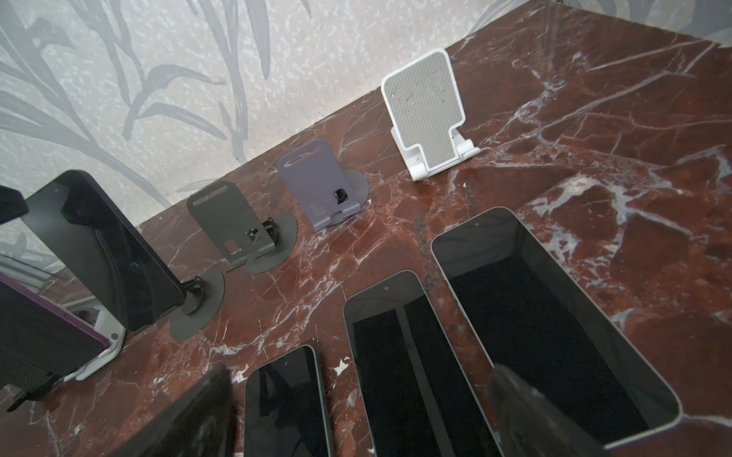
**Question:** I'm wondering whether the padded stand at <420, 92> is less wide than 41 mm.
A: Yes
B: No
**Answer:** B: No

**Question:** What's the camera depth reading for the grey stand at <194, 315>?
A: 314 mm
B: 550 mm
C: 180 mm
**Answer:** A: 314 mm

**Question:** Not the pixel distance, the real one: how far is the padded stand at <420, 92> from the grey stand at <194, 315>?
A: 165 mm
B: 346 mm
**Answer:** B: 346 mm

**Question:** Can you tell how far the padded stand at <420, 92> is from the camera?
A: 245 mm
B: 1577 mm
C: 848 mm
D: 456 mm
**Answer:** A: 245 mm

